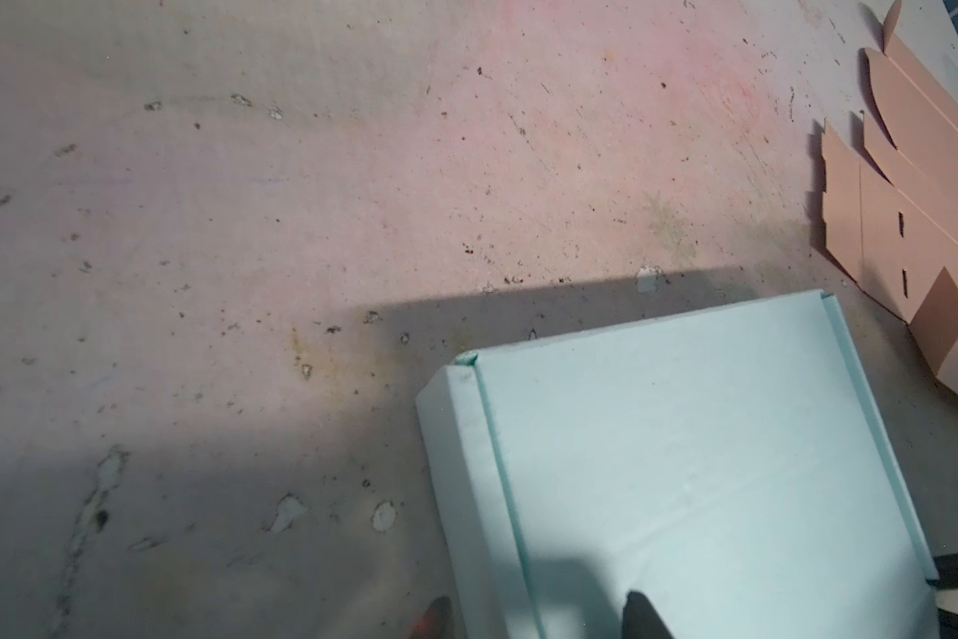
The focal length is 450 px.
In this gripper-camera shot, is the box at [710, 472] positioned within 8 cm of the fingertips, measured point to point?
yep
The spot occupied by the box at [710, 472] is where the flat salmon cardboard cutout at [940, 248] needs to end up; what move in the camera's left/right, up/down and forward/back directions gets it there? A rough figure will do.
24 cm left, 10 cm down, 20 cm back
